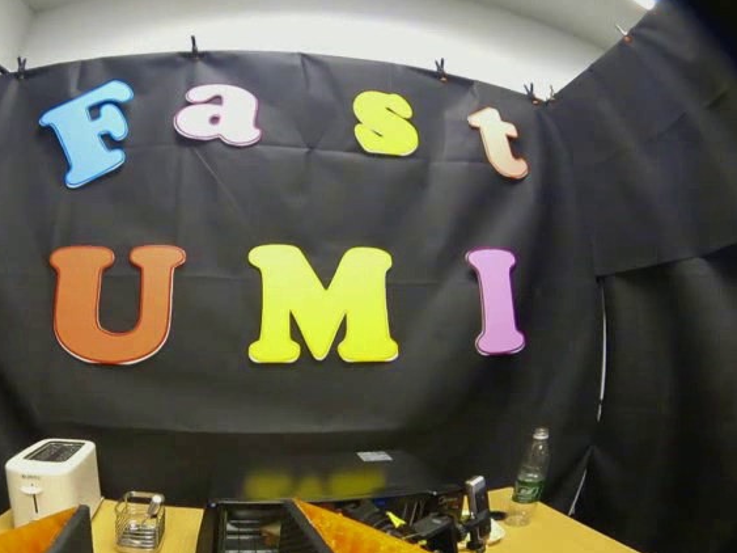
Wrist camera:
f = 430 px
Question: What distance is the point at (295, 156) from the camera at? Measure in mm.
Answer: 1028

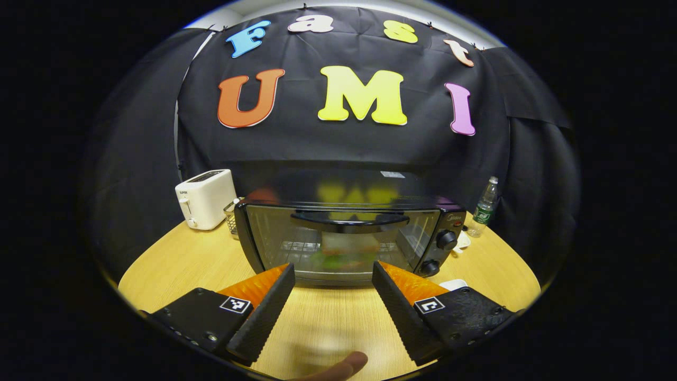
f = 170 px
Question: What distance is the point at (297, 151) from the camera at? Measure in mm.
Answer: 585

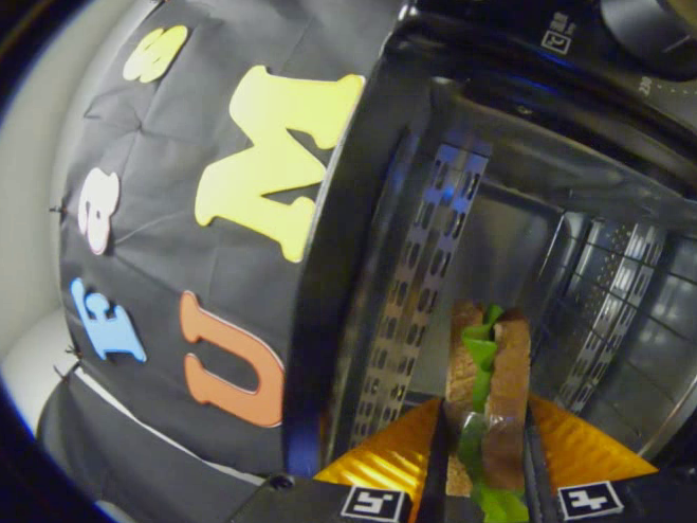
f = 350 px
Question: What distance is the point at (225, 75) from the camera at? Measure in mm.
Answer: 671

